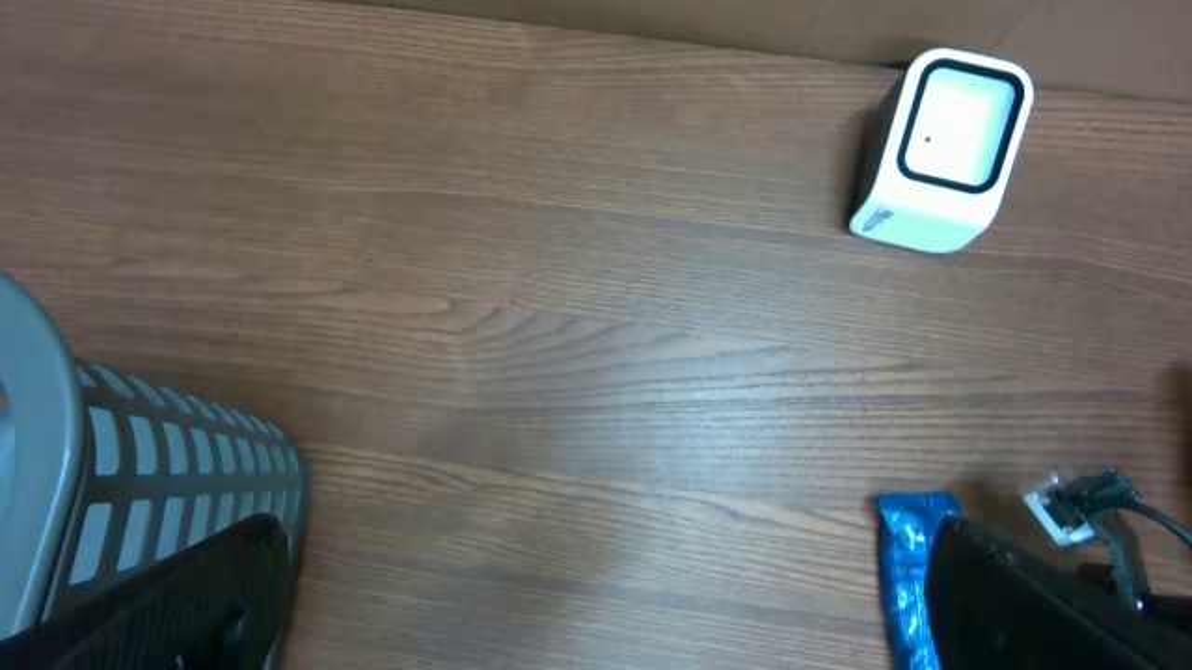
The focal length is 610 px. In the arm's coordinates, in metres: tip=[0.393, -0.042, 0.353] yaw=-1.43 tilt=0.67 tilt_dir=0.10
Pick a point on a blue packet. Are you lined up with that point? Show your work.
Blue packet: at (917, 512)
Spot straight below the gripper: (581, 487)
Offset right in the image ≈ 0.242 m
Offset up in the image ≈ -0.016 m
Image right, in the arm's axes = (cos(yaw), sin(yaw)) = (cos(-1.43), sin(-1.43)) = (0.140, -0.990)
Image up, in the arm's axes = (-sin(yaw), cos(yaw)) = (0.990, 0.140)
Move = offset right × image right + offset up × image up = 0.242 × (0.140, -0.990) + (-0.016) × (0.990, 0.140) = (0.018, -0.242) m
New position = tip + move = (0.393, -0.042) + (0.018, -0.242) = (0.411, -0.284) m
Length of the move = √(0.018² + (-0.242)²) = 0.243 m
Lined up (within 0.02 m)? 0.243 ≥ 0.02, so no
